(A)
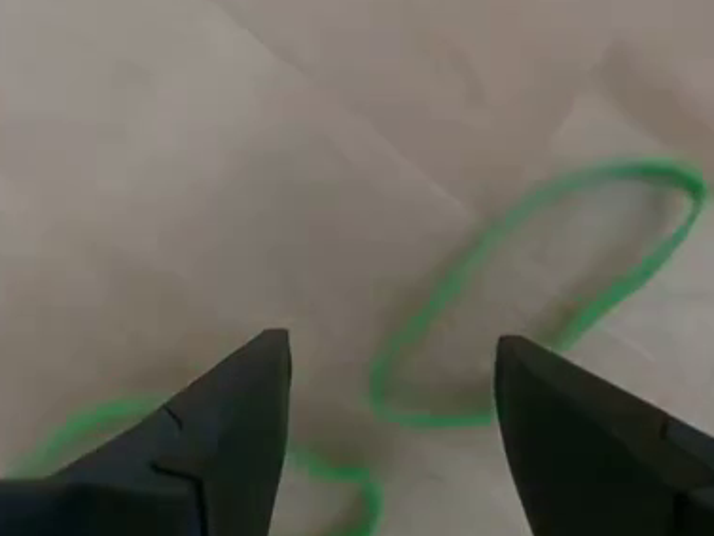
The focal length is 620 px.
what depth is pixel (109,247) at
11.3 centimetres
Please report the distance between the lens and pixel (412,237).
12.1 centimetres
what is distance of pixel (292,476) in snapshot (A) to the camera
12.2 centimetres
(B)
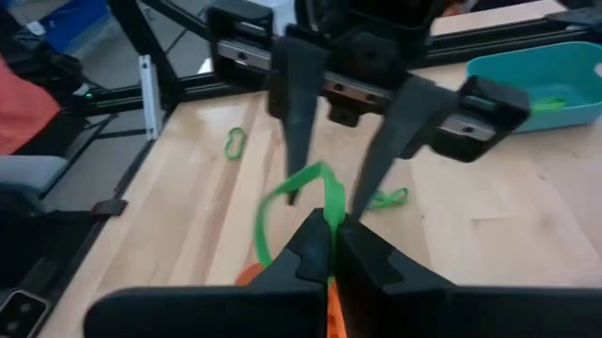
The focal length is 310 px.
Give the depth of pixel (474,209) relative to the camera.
32.1 centimetres
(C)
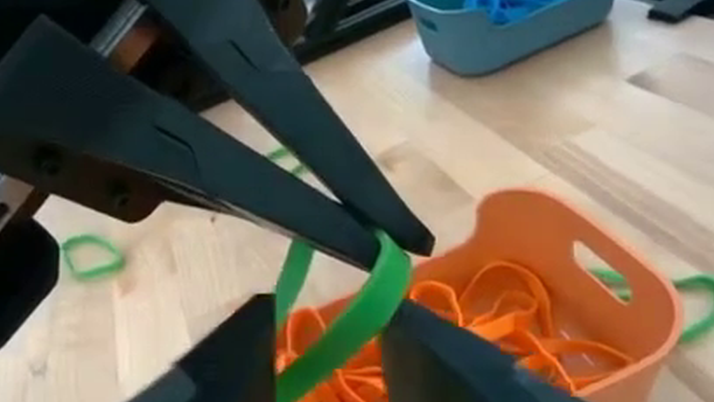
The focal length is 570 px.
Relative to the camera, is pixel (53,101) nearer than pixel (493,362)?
no
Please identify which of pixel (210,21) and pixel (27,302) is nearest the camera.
pixel (210,21)
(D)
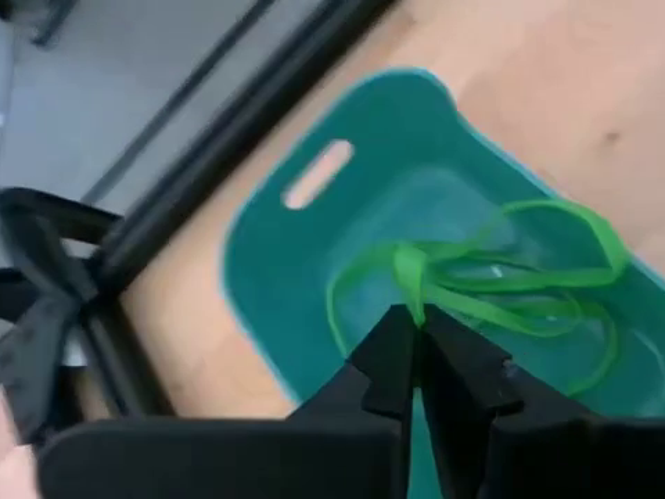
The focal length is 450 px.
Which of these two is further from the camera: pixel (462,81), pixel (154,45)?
pixel (154,45)
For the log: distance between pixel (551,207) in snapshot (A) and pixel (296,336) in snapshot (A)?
5.7 centimetres
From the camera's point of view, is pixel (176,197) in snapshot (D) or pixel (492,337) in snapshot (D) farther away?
pixel (176,197) in snapshot (D)
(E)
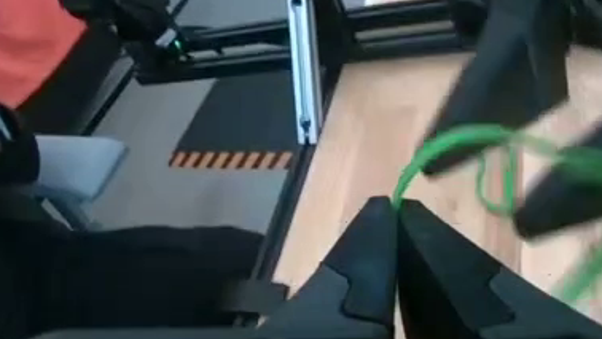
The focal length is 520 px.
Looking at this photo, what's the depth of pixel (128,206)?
186.1 centimetres
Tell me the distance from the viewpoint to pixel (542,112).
17.2 centimetres
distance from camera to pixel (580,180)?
11.6 centimetres
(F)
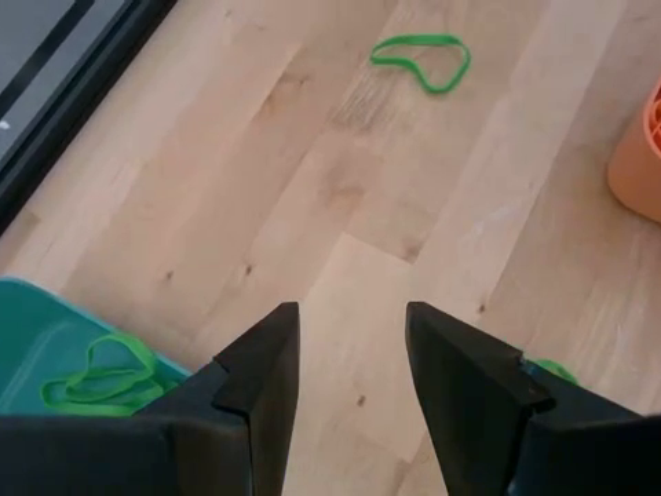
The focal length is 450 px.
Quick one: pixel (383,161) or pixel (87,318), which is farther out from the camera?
pixel (383,161)
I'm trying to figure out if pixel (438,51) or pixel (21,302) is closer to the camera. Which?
pixel (21,302)
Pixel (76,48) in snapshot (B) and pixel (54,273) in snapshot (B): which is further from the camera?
pixel (76,48) in snapshot (B)
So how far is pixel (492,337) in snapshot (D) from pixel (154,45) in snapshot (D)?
188.0 centimetres
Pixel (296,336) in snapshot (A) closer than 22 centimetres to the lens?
yes
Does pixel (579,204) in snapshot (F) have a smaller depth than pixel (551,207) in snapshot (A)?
no
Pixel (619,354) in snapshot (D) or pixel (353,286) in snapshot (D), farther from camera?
pixel (353,286) in snapshot (D)
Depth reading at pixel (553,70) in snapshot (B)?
40.7 centimetres
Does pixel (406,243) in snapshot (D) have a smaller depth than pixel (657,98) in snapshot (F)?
yes
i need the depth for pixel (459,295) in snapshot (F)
25.8 centimetres
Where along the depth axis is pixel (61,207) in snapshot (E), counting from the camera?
87.3 centimetres
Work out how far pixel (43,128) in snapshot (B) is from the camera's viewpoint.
195.7 centimetres
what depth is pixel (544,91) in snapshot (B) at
41.5 centimetres
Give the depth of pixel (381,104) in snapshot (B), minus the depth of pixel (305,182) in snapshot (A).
6.4 centimetres
